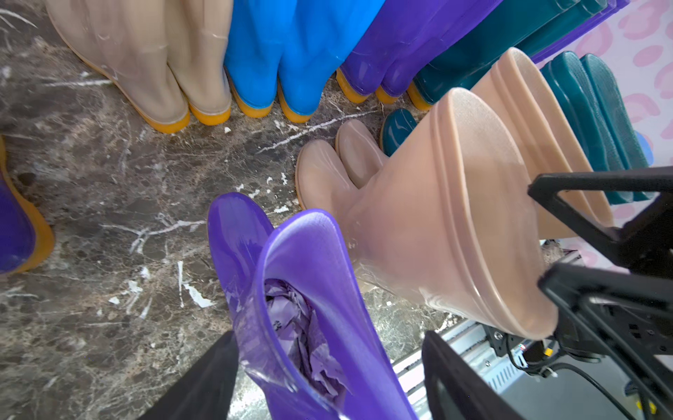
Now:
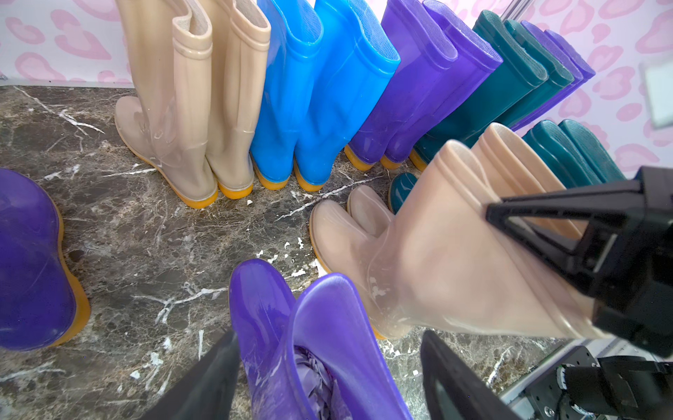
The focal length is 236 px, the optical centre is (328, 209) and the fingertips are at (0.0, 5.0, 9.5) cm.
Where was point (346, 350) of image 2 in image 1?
[325, 288]
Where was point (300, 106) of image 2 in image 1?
[284, 9]
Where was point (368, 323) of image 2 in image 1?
[349, 264]
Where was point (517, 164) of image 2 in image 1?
[529, 100]
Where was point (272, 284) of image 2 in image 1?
[254, 219]
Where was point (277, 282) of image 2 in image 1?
[259, 218]
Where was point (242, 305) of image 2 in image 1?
[222, 238]
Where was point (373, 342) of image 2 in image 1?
[353, 283]
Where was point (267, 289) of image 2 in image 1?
[248, 224]
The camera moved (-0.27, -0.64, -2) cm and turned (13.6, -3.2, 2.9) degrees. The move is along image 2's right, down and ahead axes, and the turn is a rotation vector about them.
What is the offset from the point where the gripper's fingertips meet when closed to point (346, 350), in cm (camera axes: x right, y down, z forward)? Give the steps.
Same point in image 1: (325, 288)
Lens distortion: small
With the camera's turn undone = (325, 288) rotated by (-13.6, 3.2, -2.9) degrees = (345, 357)
Parallax in y = 357 - 350 = 7 px, too small to triangulate
Depth by eye ≈ 14.0 cm
Right of the camera ≈ 1.1 cm
Down from the camera ≈ 7.9 cm
Offset = (right, down, depth) - fingertips = (1.1, 7.9, 14.0) - (0.0, 5.0, 9.5) = (1.1, 2.9, 4.5) cm
Between the fingers? no
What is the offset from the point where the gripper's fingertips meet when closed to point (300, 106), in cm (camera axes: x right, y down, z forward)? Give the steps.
Same point in image 1: (284, 9)
Lens distortion: small, but non-square pixels can throw off triangulation
Depth by eye ≈ 29.0 cm
Right of the camera ≈ -3.5 cm
Down from the camera ≈ -11.9 cm
Offset = (right, down, depth) - fingertips = (-3.5, -11.9, 29.0) - (0.0, 5.0, 9.5) = (-3.5, -16.9, 19.5) cm
Between the fingers? no
